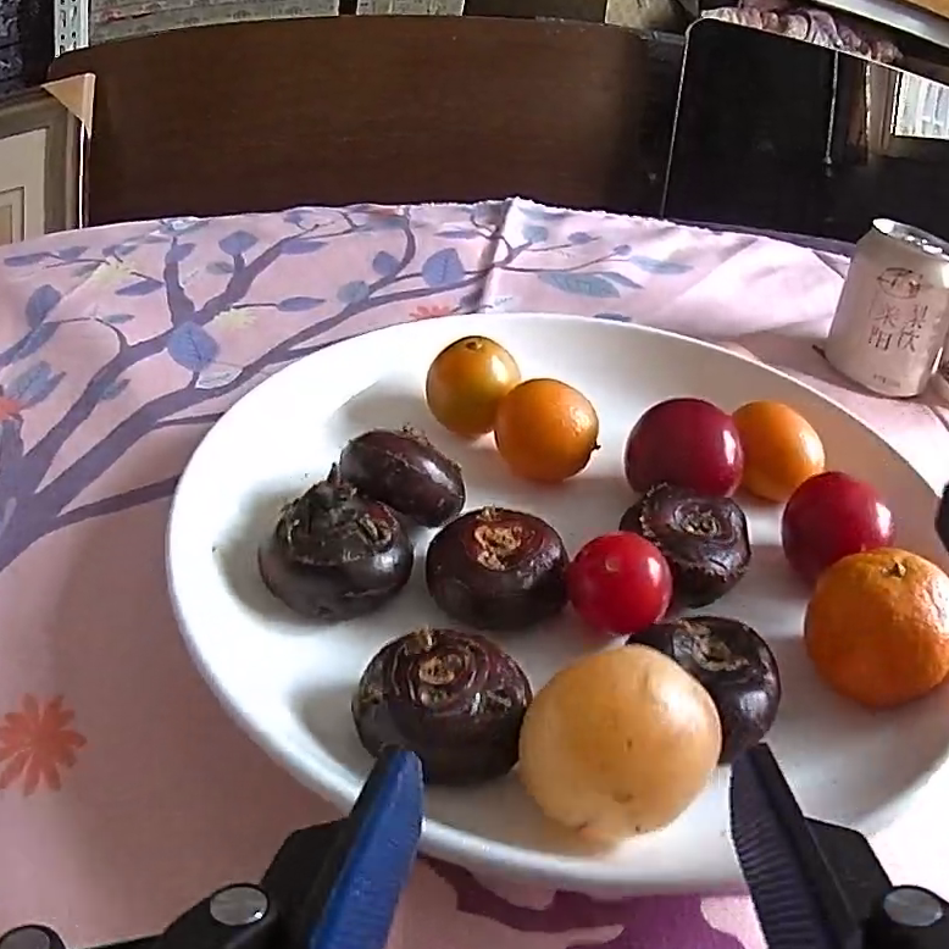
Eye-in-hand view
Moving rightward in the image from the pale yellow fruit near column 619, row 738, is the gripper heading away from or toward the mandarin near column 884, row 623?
Toward.

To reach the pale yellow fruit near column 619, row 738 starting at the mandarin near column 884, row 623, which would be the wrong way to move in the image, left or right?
Right.

